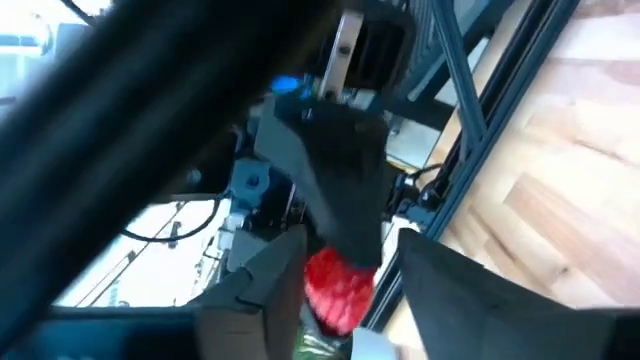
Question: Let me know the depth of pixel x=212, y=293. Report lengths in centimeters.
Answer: 6.3 cm.

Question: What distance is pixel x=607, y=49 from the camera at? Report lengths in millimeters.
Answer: 322 mm.

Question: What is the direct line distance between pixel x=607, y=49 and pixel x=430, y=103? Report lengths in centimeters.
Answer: 40.4 cm.

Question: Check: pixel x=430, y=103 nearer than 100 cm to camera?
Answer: Yes.

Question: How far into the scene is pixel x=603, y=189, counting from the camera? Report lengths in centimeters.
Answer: 27.7 cm.

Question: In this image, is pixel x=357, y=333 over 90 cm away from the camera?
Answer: No.

